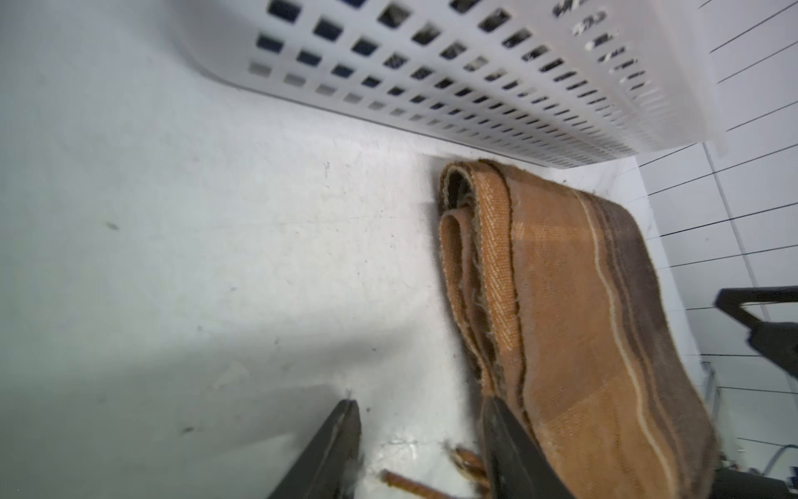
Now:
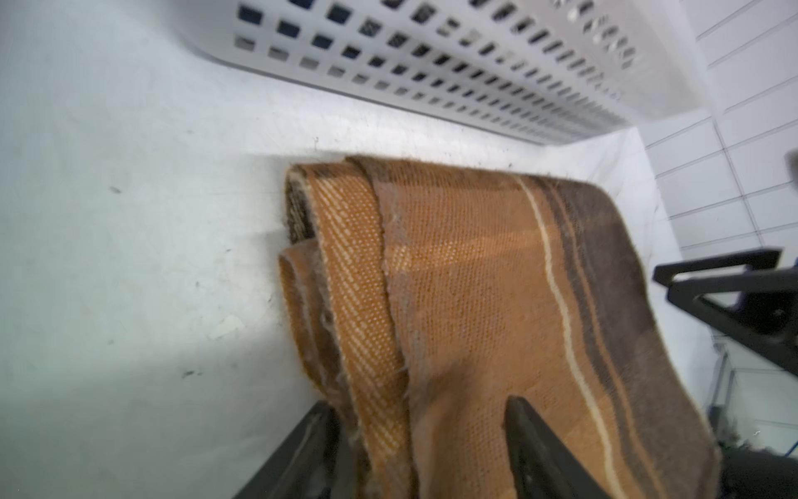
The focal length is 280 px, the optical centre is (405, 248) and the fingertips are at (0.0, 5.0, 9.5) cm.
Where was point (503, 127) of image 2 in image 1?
[510, 151]
